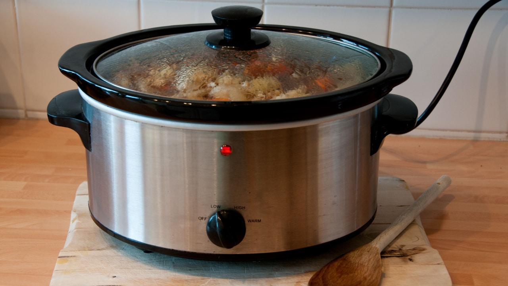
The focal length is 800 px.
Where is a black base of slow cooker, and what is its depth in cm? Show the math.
Position in the image: (234, 257)
Edges: (106, 232), (372, 220)
Span in the image = √((372 - 106)² + (232 - 220)²) = 266 px
Actual span ≈ 27.4 cm
Depth = focal length × actual span / span in the image = 800 × 27.4 / 266 = 82.4 cm
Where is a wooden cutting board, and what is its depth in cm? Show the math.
Position in the image: (159, 269)
Edges: (56, 265), (433, 250)
Span in the image = √((433 - 56)² + (265 - 250)²) = 377 px
Actual span ≈ 40.7 cm
Depth = focal length × actual span / span in the image = 800 × 40.7 / 377 = 86.4 cm
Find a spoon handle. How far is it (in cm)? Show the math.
Position in the image: (411, 213)
Edges: (376, 246), (448, 176)
Span in the image = √((448 - 376)² + (246 - 176)²) = 100 px
Actual span ≈ 11.6 cm
Depth = focal length × actual span / span in the image = 800 × 11.6 / 100 = 92.8 cm
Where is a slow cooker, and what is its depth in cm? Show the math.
Position in the image: (232, 133)
Edges: (52, 123), (413, 126)
Span in the image = √((413 - 52)² + (126 - 123)²) = 361 px
Actual span ≈ 36.5 cm
Depth = focal length × actual span / span in the image = 800 × 36.5 / 361 = 80.9 cm
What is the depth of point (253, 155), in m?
0.77
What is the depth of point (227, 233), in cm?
77.5
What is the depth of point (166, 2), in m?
1.23
